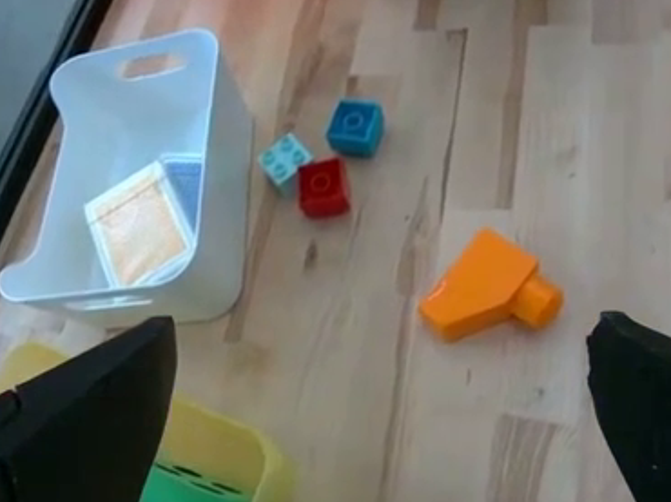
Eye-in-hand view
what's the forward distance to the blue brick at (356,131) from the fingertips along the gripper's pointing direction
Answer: Estimated 31.6 centimeters.
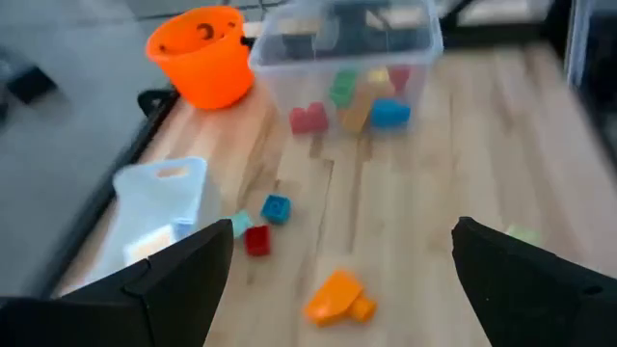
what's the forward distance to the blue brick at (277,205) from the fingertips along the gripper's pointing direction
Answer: Estimated 29.8 centimeters.
